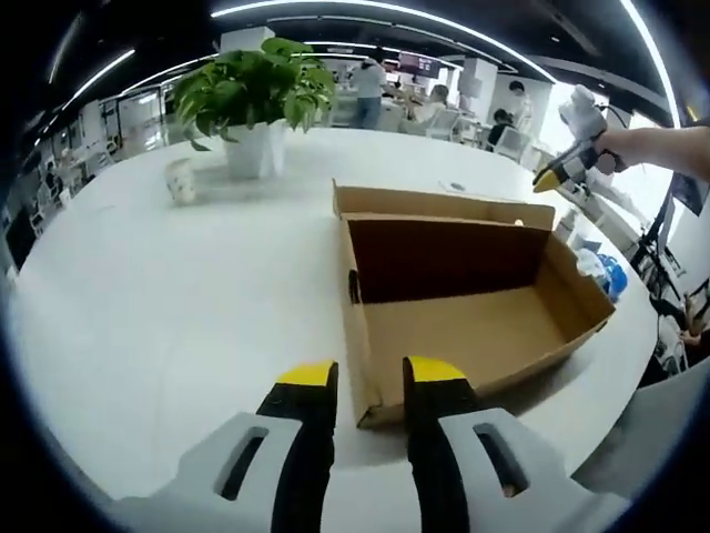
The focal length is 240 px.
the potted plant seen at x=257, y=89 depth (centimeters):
31
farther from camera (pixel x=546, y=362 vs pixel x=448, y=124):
pixel x=448, y=124
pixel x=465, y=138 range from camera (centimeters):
350
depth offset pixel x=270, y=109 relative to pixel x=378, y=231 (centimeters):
13
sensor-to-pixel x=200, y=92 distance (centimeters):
25
